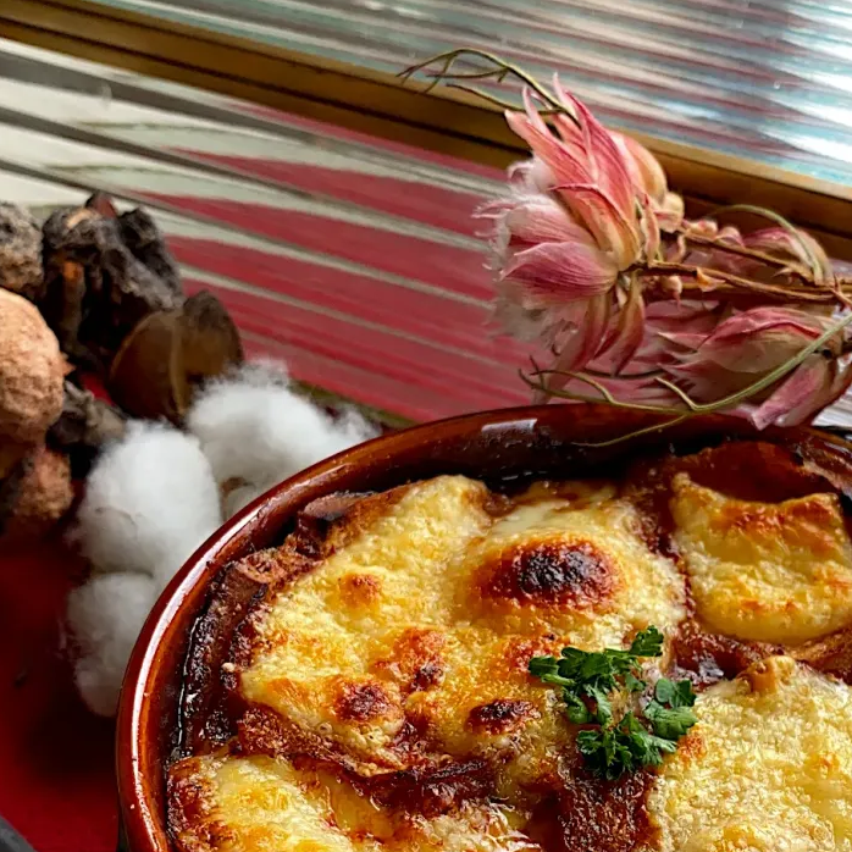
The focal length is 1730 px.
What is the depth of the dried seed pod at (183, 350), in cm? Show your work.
Endpoints: (121, 410), (225, 308)
Physical size ≈ 3.5 cm
Size in the image = √((225 − 121)² + (410 − 308)²) = 146 px
Depth = focal length × physical size / size in the image = 1730 × 3.5 / 146 = 41.5 cm
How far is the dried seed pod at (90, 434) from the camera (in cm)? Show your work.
Endpoints: (102, 399), (56, 451)
Physical size ≈ 1.6 cm
Size in the image = √((102 − 56)² + (451 − 399)²) = 69 px
Depth = focal length × physical size / size in the image = 1730 × 1.6 / 69 = 40.1 cm
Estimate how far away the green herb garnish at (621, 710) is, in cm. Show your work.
Endpoints: (568, 646), (645, 769)
Physical size ≈ 2.5 cm
Size in the image = √((645 − 568)² + (769 − 646)²) = 145 px
Depth = focal length × physical size / size in the image = 1730 × 2.5 / 145 = 29.8 cm
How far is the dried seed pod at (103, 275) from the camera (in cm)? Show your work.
Endpoints: (100, 195), (100, 377)
Physical size ≈ 4.4 cm
Size in the image = 377 − 195 = 182 px
Depth = focal length × physical size / size in the image = 1730 × 4.4 / 182 = 41.8 cm
